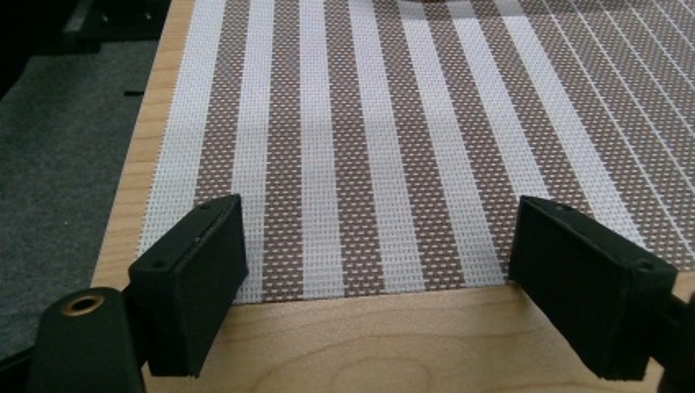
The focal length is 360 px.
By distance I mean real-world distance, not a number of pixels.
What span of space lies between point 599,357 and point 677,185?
8.7cm

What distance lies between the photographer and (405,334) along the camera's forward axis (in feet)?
0.306

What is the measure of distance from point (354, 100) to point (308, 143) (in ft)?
0.084

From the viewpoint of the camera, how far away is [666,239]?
0.106 m

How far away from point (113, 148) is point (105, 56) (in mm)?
379

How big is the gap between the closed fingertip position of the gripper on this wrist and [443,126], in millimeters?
43

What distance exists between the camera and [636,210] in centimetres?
11.1

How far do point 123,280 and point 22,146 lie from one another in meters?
1.158

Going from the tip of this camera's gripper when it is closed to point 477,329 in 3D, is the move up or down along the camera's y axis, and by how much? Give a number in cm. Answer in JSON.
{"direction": "down", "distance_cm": 2.8}

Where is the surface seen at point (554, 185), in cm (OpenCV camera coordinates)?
(6.7, -0.4, 11.5)

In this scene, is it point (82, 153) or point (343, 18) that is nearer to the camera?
point (343, 18)

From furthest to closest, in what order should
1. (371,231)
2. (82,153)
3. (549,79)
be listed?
(82,153), (549,79), (371,231)

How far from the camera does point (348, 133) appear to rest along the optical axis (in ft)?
0.413

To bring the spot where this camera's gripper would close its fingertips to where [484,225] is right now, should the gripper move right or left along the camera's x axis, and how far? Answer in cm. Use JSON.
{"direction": "right", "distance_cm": 3.2}

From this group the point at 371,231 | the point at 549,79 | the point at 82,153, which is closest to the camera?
the point at 371,231

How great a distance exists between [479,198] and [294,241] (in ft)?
0.195

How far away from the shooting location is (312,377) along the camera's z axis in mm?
88

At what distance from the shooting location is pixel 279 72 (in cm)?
14.1

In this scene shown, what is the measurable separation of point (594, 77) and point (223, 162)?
0.145 meters

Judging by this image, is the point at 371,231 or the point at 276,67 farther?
the point at 276,67

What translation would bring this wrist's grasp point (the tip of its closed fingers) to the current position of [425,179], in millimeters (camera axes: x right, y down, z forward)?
(16, -13, 3)

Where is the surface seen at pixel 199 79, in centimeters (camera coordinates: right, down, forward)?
(-5.8, -4.6, 13.9)

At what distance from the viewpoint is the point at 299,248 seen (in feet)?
0.344

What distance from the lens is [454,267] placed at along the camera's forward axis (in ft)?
0.335

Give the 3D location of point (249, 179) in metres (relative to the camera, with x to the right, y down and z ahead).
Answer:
(-0.032, -0.006, 0.117)

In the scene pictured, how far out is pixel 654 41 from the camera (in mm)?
150
